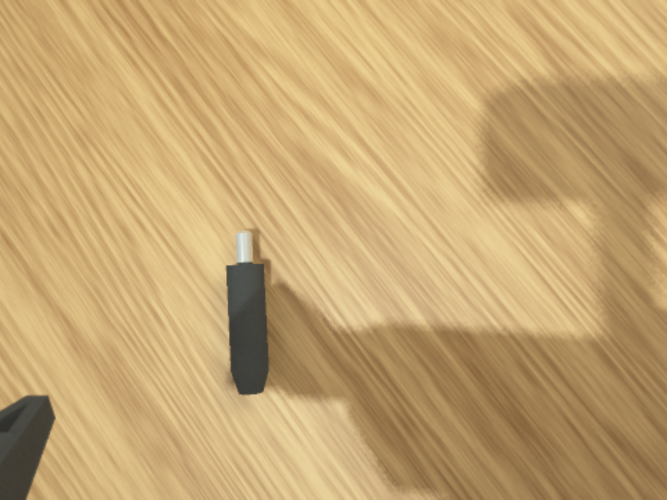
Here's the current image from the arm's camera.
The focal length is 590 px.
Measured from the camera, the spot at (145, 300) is 8.1 in away.
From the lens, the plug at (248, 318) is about 7.3 in away.
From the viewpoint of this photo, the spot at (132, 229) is 8.2 in away.
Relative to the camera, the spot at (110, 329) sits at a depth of 8.2 in.
